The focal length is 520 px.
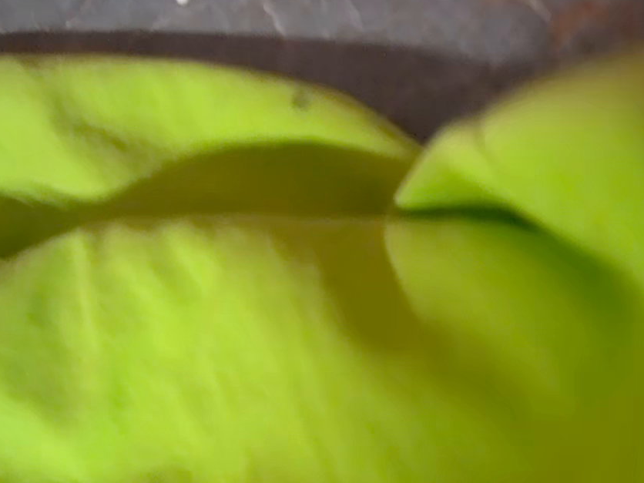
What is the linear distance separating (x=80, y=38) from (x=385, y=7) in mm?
87

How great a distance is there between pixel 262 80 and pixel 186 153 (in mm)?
25

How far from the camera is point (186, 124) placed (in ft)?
0.44

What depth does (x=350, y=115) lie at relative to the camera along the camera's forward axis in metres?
0.12

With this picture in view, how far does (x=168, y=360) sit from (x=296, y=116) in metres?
0.06

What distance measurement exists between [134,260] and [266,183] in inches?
1.28

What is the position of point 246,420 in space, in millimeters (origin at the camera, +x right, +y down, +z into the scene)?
(-13, 30, 93)

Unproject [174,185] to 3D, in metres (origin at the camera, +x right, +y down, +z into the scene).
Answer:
(-0.034, -0.012, 0.135)

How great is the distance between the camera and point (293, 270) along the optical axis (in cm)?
9.6

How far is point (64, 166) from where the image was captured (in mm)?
148

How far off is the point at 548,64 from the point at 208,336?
0.08 m

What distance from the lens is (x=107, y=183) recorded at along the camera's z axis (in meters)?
0.14

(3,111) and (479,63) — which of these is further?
(3,111)

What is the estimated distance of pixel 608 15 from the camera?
3.87 inches

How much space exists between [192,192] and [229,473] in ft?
0.21

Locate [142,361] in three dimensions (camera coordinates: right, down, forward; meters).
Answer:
(-0.033, 0.022, 0.104)

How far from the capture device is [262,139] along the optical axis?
12.5cm

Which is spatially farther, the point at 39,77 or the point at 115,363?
the point at 39,77

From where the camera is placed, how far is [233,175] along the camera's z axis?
128 millimetres

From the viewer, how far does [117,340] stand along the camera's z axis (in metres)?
0.11
